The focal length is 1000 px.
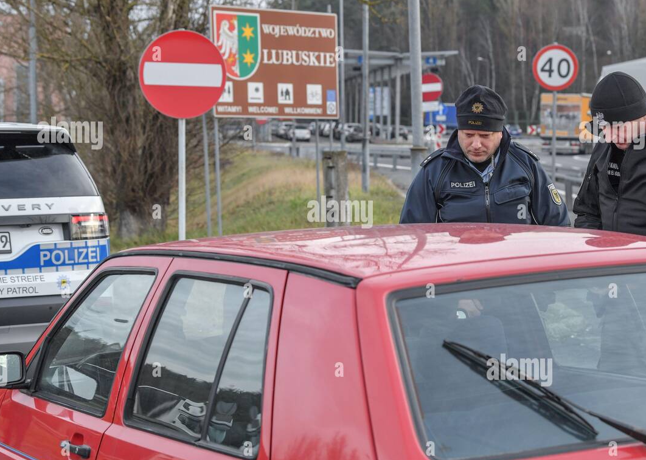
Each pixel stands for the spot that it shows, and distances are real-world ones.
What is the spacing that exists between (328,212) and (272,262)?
960 cm

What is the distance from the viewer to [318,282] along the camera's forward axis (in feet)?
7.80

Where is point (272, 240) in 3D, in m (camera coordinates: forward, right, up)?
(3.03, -0.15, -0.03)

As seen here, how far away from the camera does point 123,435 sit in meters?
2.92

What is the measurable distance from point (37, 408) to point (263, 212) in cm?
1648

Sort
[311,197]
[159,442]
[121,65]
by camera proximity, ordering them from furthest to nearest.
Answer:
[311,197] > [121,65] > [159,442]

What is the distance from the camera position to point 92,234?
23.4 feet

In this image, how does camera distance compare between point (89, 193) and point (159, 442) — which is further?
point (89, 193)

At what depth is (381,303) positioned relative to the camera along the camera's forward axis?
7.29ft

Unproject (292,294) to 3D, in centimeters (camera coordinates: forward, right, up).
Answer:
(242, -7, -16)

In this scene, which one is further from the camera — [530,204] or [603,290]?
[530,204]

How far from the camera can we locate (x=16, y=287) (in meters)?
6.83

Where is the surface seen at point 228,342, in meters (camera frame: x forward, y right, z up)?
(2.67, -0.25, -0.30)

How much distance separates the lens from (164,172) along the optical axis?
1820 centimetres

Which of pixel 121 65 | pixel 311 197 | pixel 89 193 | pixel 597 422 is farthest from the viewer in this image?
pixel 311 197

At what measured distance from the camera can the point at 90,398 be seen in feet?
10.7

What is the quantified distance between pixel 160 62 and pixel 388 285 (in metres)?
7.51

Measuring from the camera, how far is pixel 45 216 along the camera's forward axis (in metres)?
6.88

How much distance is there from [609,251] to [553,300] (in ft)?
0.76

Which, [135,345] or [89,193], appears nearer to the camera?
[135,345]

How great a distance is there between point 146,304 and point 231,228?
14939 millimetres

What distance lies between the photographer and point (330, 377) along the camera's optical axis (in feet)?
7.29

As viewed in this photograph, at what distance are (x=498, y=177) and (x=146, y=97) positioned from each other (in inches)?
196
